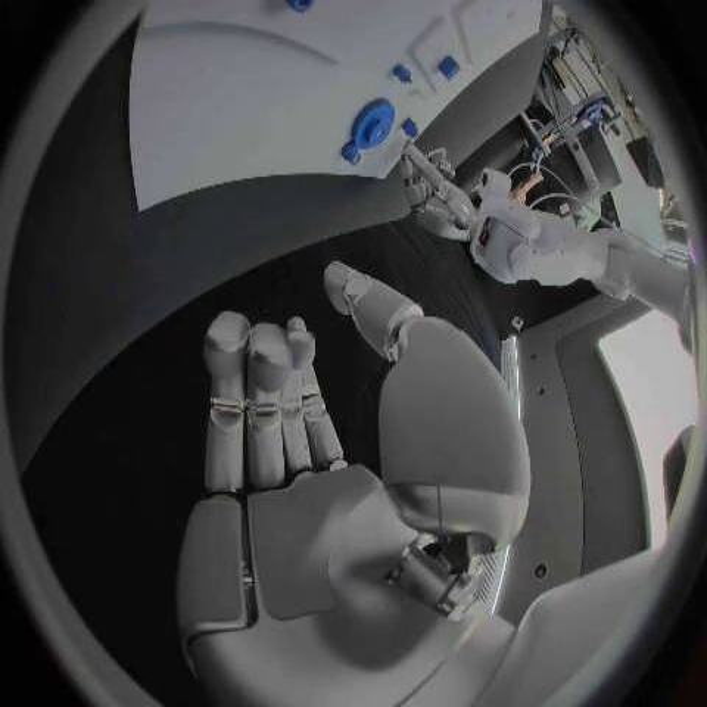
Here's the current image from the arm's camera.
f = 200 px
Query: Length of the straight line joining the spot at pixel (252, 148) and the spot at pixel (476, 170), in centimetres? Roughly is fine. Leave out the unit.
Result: 159
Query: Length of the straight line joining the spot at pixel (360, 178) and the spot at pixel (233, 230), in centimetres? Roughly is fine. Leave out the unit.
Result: 23
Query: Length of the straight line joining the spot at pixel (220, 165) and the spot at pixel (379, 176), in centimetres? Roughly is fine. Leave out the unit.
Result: 30
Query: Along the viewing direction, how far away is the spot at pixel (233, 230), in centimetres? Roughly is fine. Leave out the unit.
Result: 20
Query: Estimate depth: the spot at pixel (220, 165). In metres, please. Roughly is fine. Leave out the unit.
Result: 0.12
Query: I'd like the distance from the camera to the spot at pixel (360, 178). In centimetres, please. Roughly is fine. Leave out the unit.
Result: 30
